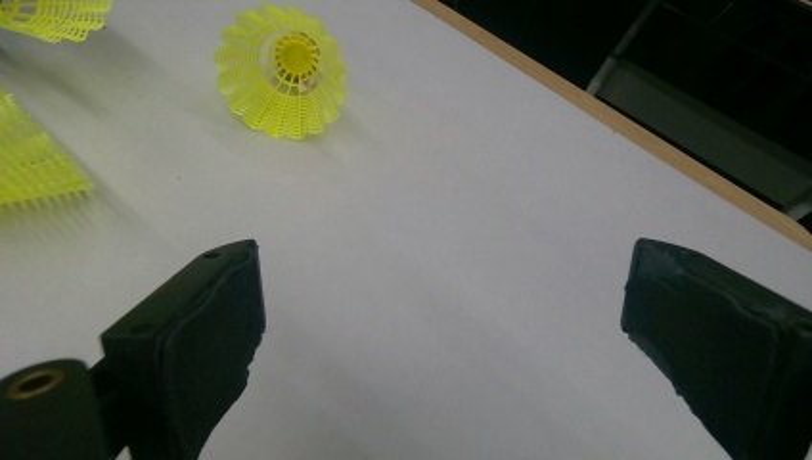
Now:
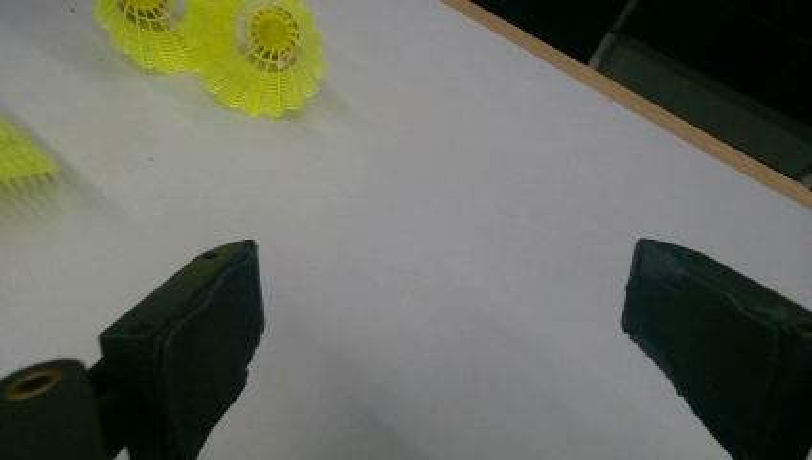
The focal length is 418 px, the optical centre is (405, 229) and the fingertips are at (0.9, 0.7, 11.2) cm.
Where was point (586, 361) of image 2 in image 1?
[580, 370]
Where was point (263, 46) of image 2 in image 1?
[285, 69]
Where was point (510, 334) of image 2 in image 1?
[509, 346]
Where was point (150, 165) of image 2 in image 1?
[178, 184]
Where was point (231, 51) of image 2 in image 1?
[256, 74]
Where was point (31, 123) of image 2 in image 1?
[67, 140]
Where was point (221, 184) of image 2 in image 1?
[243, 204]
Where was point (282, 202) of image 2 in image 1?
[301, 222]
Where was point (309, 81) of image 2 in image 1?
[330, 106]
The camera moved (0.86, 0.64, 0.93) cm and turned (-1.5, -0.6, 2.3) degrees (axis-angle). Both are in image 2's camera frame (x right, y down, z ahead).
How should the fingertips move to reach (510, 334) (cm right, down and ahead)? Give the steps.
In image 1: (509, 346)
Lens distortion: small
Corrected for the turn = (509, 346) rotated by (1.5, 0.6, -2.3) degrees = (517, 330)
Parallax in x = 517 - 510 = 7 px, too small to triangulate
Depth ≈ 16.9 cm
Right of the camera = (x - centre x) * depth / focal length = (510 - 405) * 16.9 / 418 = 4.2 cm
Down from the camera = (y - centre y) * depth / focal length = (334 - 229) * 16.9 / 418 = 4.2 cm
From the fingertips = (right, down, depth) - fingertips = (4.2, 4.2, 16.9) - (0.9, 0.7, 11.2) = (3.3, 3.5, 5.7) cm
Between the fingers? no
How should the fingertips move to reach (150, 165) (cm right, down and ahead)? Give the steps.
In image 1: (178, 184)
Lens distortion: small
Corrected for the turn = (178, 184) rotated by (1.5, 0.6, -2.3) degrees = (181, 182)
Parallax in x = 181 - 150 = 31 px
Pixels from centre = 181 - 405 = -224 px
Depth = (focal length * move right - pixels from centre * move ahead) / parallax = (418 * 0.86 - (-224) * 0.93) / 31 = (359.48 - (-208.32)) / 31 = 567.8 / 31 = 18.3 cm
Right of the camera = (x - centre x) * depth / focal length = (150 - 405) * 18.3 / 418 = -11.2 cm
Down from the camera = (y - centre y) * depth / focal length = (165 - 229) * 18.3 / 418 = -2.8 cm
From the fingertips = (right, down, depth) - fingertips = (-11.2, -2.8, 18.3) - (0.9, 0.7, 11.2) = (-12.1, -3.5, 7.1) cm
Between the fingers? no
